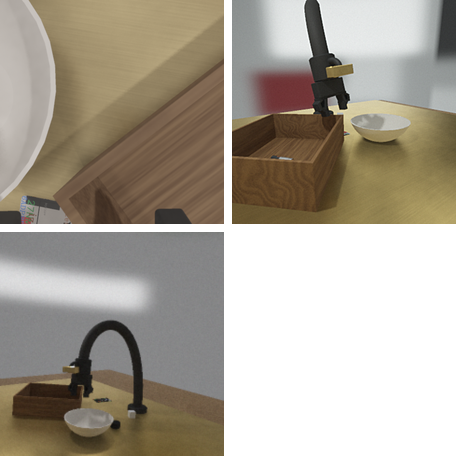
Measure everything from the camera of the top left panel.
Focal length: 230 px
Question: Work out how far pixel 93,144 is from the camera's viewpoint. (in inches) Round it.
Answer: 7 inches

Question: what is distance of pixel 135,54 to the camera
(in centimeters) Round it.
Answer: 18 centimeters

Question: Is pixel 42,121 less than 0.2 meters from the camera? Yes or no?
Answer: yes

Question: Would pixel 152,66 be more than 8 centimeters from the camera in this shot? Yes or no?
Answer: yes

